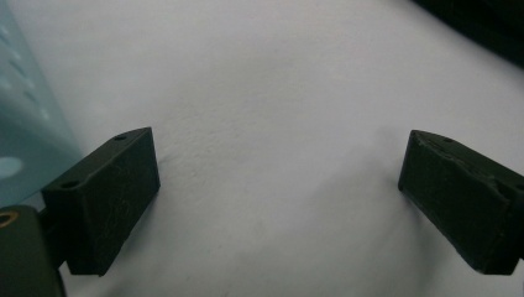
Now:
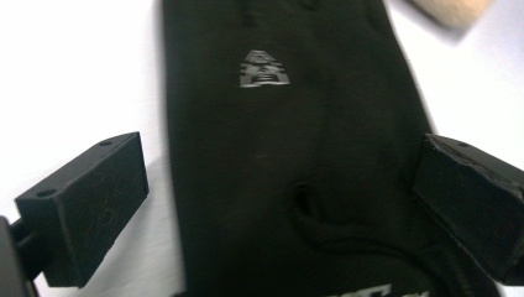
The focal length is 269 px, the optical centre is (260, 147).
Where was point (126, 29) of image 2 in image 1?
out of view
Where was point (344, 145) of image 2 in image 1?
out of view
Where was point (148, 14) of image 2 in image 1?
out of view
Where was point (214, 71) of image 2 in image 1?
out of view
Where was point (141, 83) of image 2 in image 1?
out of view
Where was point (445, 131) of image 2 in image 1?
out of view
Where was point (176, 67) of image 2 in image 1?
out of view
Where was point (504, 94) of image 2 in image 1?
out of view
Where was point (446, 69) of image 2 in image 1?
out of view
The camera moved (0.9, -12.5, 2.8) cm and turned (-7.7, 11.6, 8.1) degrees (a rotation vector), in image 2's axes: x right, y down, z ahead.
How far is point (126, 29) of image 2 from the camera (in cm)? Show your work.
Same point in image 1: out of view, so can't triangulate
Estimated depth ≈ 12.1 cm
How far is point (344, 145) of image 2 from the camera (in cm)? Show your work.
Same point in image 1: out of view, so can't triangulate
Estimated depth ≈ 9.7 cm
